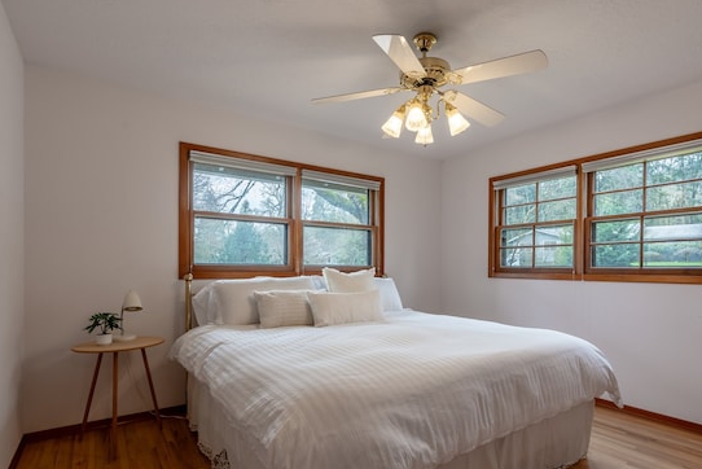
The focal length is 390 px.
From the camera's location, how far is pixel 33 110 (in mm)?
2753

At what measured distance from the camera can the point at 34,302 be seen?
2.68m

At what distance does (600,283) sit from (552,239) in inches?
24.6

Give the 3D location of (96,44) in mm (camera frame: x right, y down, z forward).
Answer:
(-1520, -1134, 2488)

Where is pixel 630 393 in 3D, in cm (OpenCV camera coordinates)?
(225, 128, 301)

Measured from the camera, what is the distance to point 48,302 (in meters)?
2.72

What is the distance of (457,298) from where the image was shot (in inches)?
179

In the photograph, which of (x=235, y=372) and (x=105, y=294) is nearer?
(x=235, y=372)

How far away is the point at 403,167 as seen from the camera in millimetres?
4571

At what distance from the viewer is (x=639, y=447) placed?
2.40 metres

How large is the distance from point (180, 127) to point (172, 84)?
364 millimetres

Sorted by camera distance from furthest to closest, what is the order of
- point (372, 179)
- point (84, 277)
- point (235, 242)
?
point (372, 179) → point (235, 242) → point (84, 277)

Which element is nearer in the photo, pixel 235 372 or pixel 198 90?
pixel 235 372

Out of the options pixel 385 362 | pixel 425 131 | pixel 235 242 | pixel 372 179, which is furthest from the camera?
pixel 372 179

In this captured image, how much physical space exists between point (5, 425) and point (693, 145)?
469 cm

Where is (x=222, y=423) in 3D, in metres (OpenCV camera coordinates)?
(-0.69, 1.02, 2.12)

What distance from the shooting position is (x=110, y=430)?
2.75m

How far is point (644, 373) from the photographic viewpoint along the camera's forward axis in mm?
2930

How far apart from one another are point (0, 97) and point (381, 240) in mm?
3150

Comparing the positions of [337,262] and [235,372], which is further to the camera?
[337,262]

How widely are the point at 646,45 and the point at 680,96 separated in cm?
89

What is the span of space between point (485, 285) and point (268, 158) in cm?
261

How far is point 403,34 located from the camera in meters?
2.23
